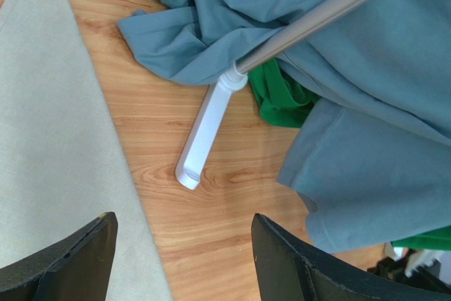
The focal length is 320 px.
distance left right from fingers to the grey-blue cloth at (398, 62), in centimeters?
Right by 19.9cm
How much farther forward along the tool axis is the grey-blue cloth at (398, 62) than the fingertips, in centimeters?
19.6cm
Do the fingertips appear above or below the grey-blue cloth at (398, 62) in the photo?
Below
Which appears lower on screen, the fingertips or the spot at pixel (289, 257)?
The spot at pixel (289, 257)
